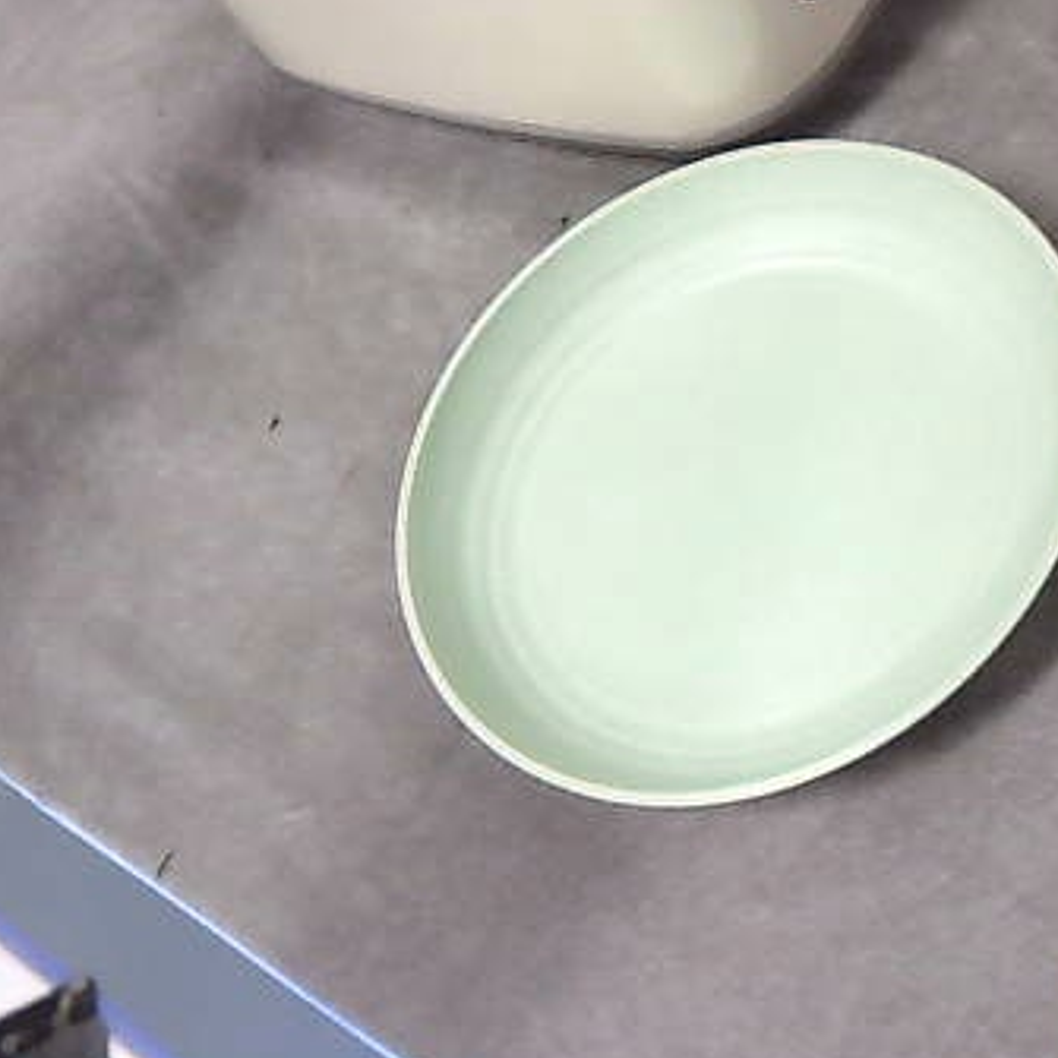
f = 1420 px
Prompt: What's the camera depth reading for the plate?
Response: It's roughly 401 mm from the lens.

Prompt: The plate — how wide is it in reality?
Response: About 195 mm.

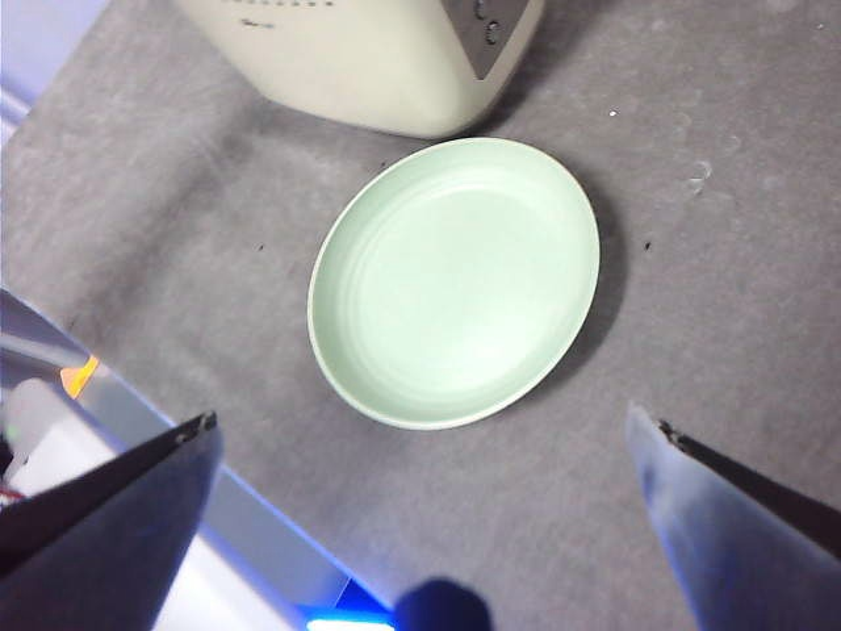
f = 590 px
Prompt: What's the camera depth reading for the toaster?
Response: It's roughly 369 mm from the lens.

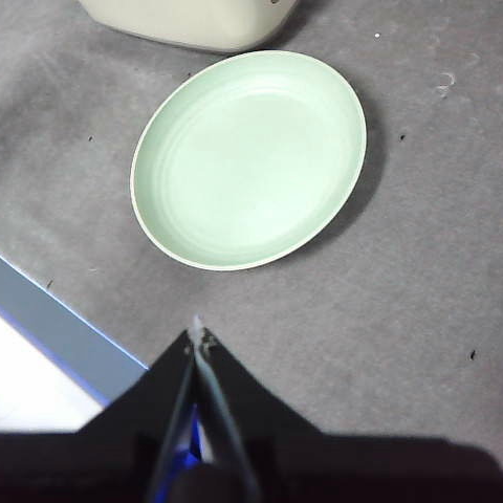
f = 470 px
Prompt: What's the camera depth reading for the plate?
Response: It's roughly 399 mm from the lens.

